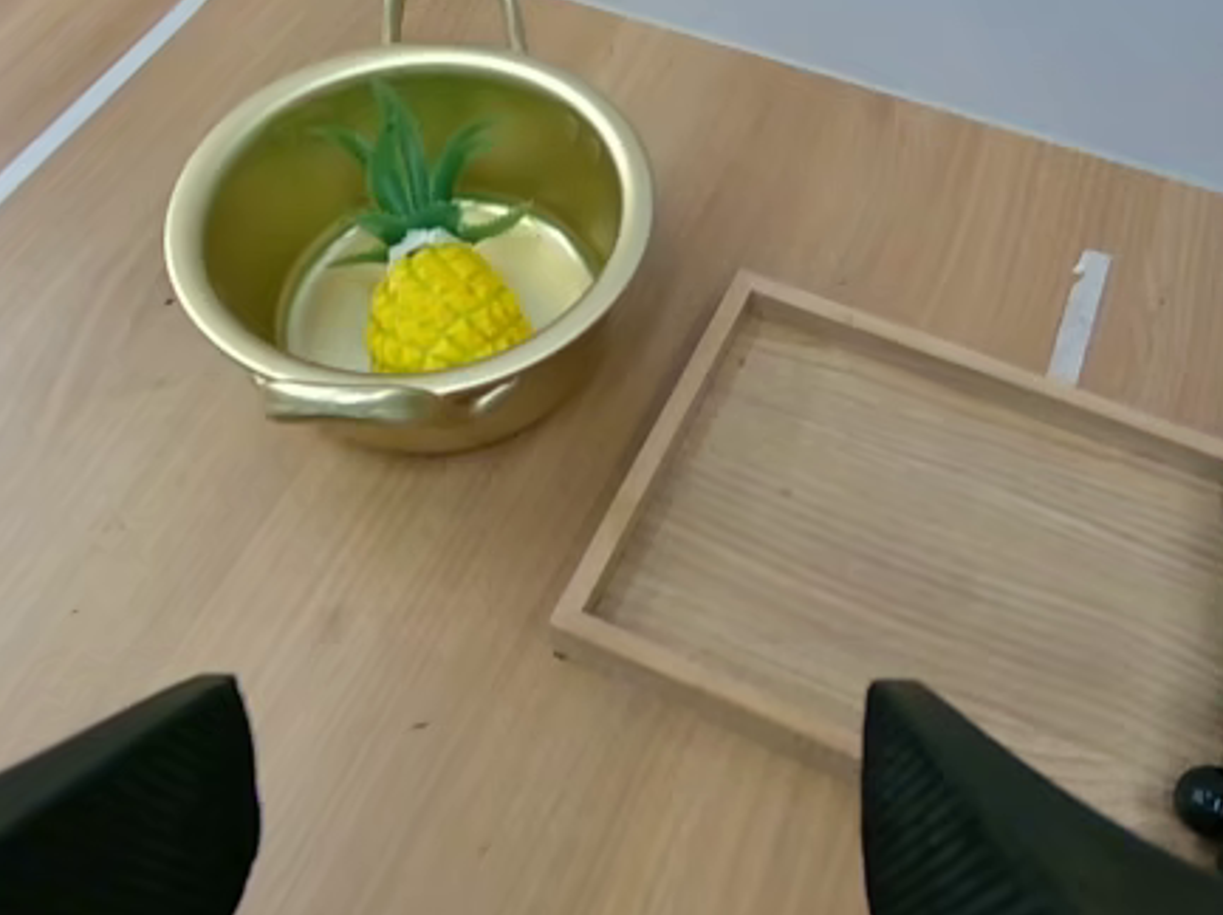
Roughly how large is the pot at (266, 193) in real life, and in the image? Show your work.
Actual size ≈ 15.8 cm
Opposite edges: (286, 79), (559, 399)
Apparent size = sqrt((559 - 286)^2 + (399 - 79)^2) = 421 px
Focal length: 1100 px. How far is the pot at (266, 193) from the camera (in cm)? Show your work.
Distance from the camera = focal length * actual size / apparent size = 1100 * 15.8 / 421 = 41.3 cm
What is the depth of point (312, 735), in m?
0.35
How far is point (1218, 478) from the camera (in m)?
0.39
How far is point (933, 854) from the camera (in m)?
0.09
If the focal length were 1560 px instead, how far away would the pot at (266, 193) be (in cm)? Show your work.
Distance from the camera = focal length * actual size / apparent size = 1560 * 15.8 / 421 = 58.5 cm
